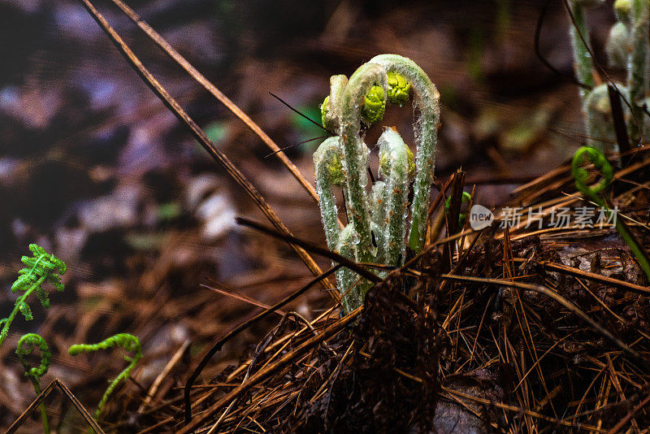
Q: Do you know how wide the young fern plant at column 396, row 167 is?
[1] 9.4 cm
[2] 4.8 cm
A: 2
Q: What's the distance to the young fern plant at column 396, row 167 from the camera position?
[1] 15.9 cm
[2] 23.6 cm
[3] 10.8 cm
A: 2
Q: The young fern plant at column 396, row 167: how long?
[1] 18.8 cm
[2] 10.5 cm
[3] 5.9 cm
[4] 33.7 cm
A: 2
